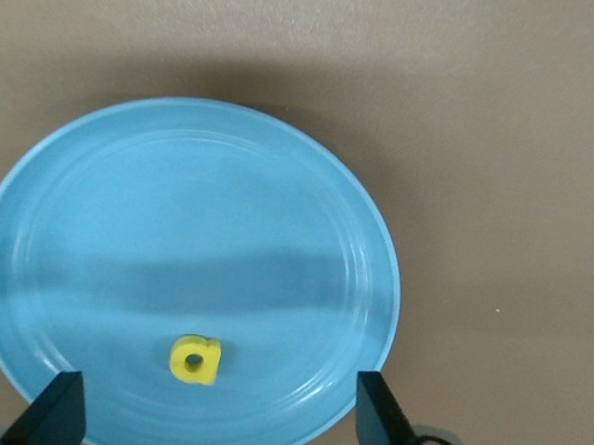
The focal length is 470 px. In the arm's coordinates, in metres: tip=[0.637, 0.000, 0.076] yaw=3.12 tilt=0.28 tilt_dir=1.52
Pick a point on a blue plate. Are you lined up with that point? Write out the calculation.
Blue plate: pixel (166, 218)
Where the gripper would land: (231, 275)
Gap right in the image ≈ -0.031 m
Gap up in the image ≈ 0.031 m
Image right, in the arm's axes = (cos(yaw), sin(yaw)) = (cos(3.12), sin(3.12)) = (-1.000, 0.022)
Image up, in the arm's axes = (-sin(yaw), cos(yaw)) = (-0.022, -1.000)
Move = gap right * image right + gap up * image up = -0.031 * (-1.000, 0.022) + 0.031 * (-0.022, -1.000) = (0.030, -0.032) m
New position = tip + move = (0.637, 0.000) + (0.030, -0.032) = (0.667, -0.032) m
Length of the move = sqrt(0.030^2 + (-0.032)^2) = 0.044 m
Lined up (within 0.02 m)? 0.044 >= 0.02, so no
